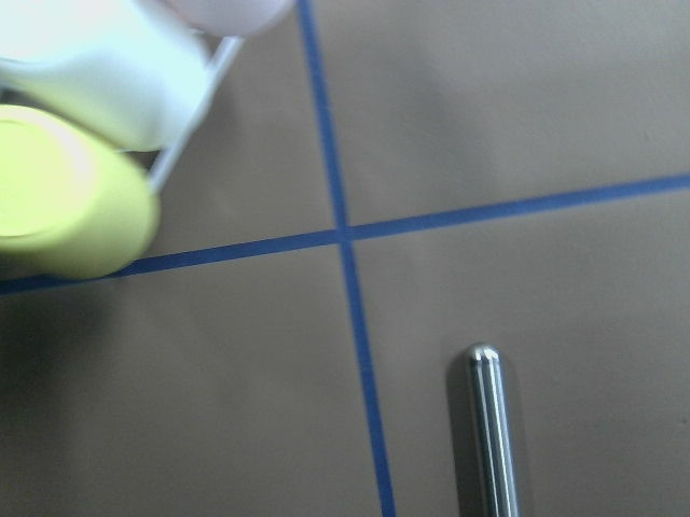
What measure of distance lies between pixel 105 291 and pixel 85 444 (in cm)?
11.0

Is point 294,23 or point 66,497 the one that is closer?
point 294,23

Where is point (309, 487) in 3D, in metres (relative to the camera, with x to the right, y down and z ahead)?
(-0.025, 0.157, 0.347)

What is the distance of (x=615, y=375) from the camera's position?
0.333m

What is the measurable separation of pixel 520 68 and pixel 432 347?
0.191 m

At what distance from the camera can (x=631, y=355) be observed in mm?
332

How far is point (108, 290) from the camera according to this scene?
34.5 centimetres

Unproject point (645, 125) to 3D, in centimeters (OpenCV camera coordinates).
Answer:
(19.4, -8.8, 32.3)

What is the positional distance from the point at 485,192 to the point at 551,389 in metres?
0.139

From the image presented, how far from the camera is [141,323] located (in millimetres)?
345

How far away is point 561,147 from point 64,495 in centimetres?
41.8

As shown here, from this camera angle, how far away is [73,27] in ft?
0.609

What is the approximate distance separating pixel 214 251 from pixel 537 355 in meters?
0.228

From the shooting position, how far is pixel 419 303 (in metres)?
0.336

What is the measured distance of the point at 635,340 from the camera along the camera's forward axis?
331 mm

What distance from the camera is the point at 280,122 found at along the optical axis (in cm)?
33.3

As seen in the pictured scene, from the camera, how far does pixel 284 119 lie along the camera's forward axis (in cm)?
33.3

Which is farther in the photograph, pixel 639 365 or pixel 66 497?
pixel 66 497

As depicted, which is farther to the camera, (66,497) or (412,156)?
(66,497)

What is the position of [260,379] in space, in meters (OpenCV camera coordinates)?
(-0.058, 0.081, 0.344)

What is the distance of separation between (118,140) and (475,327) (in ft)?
0.791
